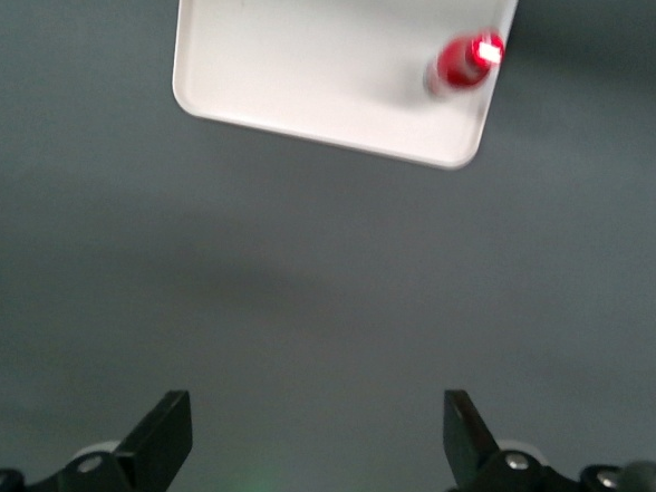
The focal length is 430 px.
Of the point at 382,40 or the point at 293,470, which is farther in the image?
the point at 293,470

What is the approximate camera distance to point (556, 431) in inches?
24.03

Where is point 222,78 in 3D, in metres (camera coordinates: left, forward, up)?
(0.124, 0.509, 0.197)

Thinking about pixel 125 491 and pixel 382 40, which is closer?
pixel 125 491

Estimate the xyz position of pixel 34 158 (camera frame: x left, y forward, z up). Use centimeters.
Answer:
(36.5, 54.1, 10.8)

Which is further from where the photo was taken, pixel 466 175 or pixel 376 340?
pixel 376 340

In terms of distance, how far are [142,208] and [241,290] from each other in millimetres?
164

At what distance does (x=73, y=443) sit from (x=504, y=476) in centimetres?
73.7

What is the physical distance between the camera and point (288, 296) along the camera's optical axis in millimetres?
574

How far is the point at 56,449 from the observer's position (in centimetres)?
64.6

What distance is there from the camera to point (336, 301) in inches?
22.59

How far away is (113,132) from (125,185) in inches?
2.58

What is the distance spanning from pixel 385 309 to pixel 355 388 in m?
0.127

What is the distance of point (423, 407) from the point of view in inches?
23.97

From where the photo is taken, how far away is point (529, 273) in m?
0.555

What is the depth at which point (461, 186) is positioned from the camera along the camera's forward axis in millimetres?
531

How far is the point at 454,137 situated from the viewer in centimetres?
51.7

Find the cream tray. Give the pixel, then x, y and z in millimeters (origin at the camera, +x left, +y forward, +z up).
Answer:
(312, 59), at (17, 500, 216)
